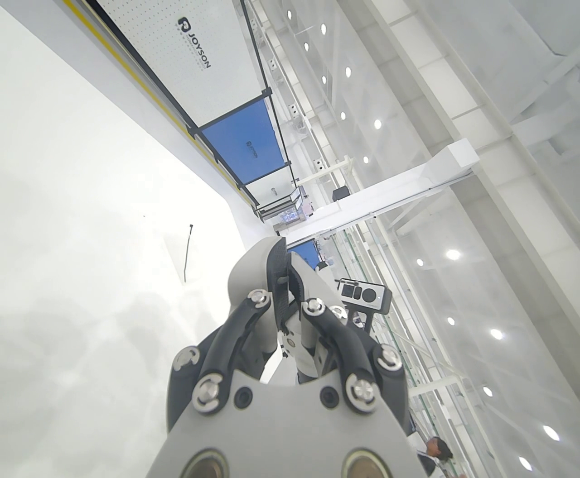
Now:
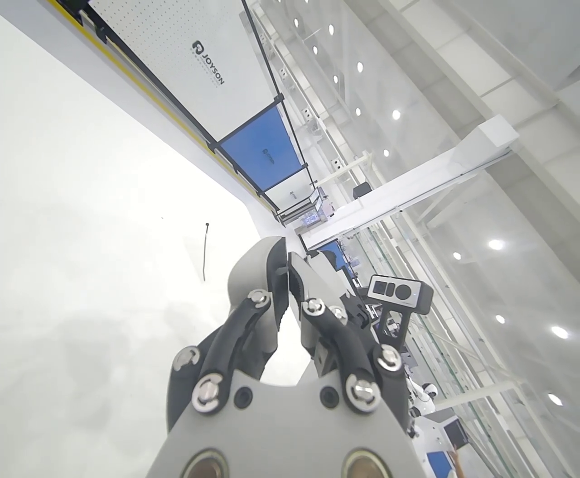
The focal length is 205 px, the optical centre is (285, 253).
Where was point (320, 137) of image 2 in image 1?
[304, 135]
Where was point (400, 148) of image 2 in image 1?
[378, 156]
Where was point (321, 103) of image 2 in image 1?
[308, 101]
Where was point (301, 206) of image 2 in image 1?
[281, 203]
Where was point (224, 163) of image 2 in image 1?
[204, 150]
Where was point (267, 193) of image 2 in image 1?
[248, 186]
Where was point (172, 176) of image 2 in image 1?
[156, 171]
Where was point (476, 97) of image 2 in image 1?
[448, 119]
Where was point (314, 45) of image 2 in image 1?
[306, 42]
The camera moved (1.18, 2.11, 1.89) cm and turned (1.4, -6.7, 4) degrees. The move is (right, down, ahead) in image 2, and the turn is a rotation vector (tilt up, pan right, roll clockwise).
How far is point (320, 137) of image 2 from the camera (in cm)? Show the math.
Same point in image 1: (304, 135)
Lens distortion: small
Without the rotation = (304, 135) rotated by (-1.4, 6.7, -4) degrees = (320, 138)
Parallax in y = 138 - 137 = 1 px, too small to triangulate
Estimated depth ≈ 501.0 cm
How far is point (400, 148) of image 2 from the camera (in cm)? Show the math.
Same point in image 1: (378, 156)
Lens distortion: small
Without the rotation = (378, 156) rotated by (-1.4, 6.7, -4) degrees = (400, 149)
Parallax in y = 149 - 148 = 1 px, too small to triangulate
Estimated depth ≈ 385.2 cm
